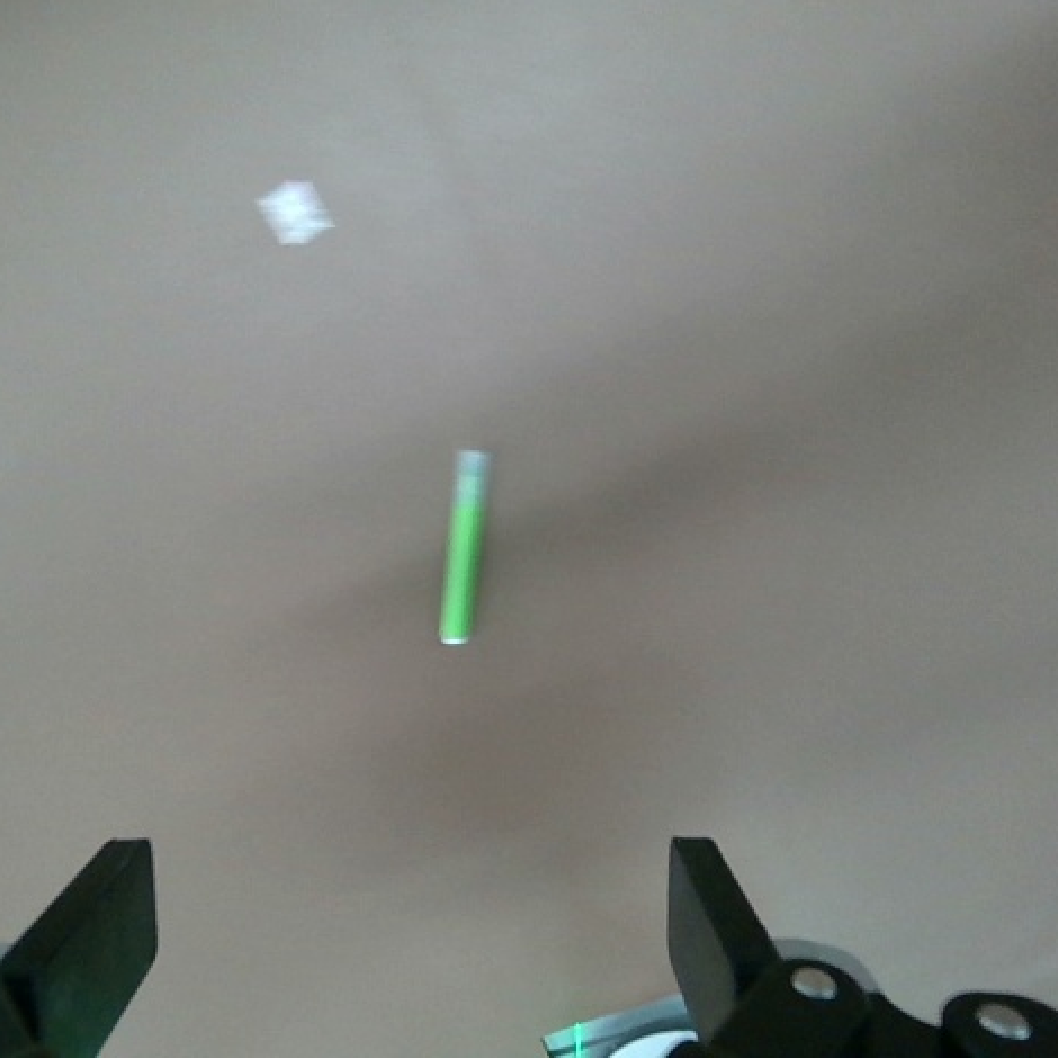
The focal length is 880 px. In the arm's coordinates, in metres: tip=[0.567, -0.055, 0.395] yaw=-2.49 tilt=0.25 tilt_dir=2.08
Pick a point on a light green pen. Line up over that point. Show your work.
Light green pen: at (473, 462)
Spot straight below the gripper: (473, 417)
Offset right in the picture ≈ 0.000 m
Offset up in the picture ≈ -0.028 m
Picture right, in the arm's axes = (cos(yaw), sin(yaw)) = (cos(-2.49), sin(-2.49)) = (-0.795, -0.606)
Picture up, in the arm's axes = (-sin(yaw), cos(yaw)) = (0.606, -0.795)
Move = offset right × picture right + offset up × picture up = 0.000 × (-0.795, -0.606) + (-0.028) × (0.606, -0.795) = (-0.017, 0.022) m
New position = tip + move = (0.567, -0.055) + (-0.017, 0.022) = (0.550, -0.033) m
Distance to move = √((-0.017)² + 0.022²) = 0.028 m
Lined up to begin with (within 0.02 m)? 0.028 ≥ 0.02, so no
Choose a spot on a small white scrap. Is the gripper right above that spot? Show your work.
Small white scrap: at (293, 212)
Spot straight below the gripper: (473, 417)
Offset right in the picture ≈ -0.101 m
Offset up in the picture ≈ 0.120 m
Picture right, in the arm's axes = (cos(yaw), sin(yaw)) = (cos(-2.49), sin(-2.49)) = (-0.795, -0.606)
Picture up, in the arm's axes = (-sin(yaw), cos(yaw)) = (0.606, -0.795)
Move = offset right × picture right + offset up × picture up = -0.101 × (-0.795, -0.606) + 0.120 × (0.606, -0.795) = (0.153, -0.034) m
New position = tip + move = (0.567, -0.055) + (0.153, -0.034) = (0.720, -0.089) m
Distance to move = √(0.153² + (-0.034)²) = 0.157 m
Lined up (within 0.02 m)? 0.157 ≥ 0.02, so no
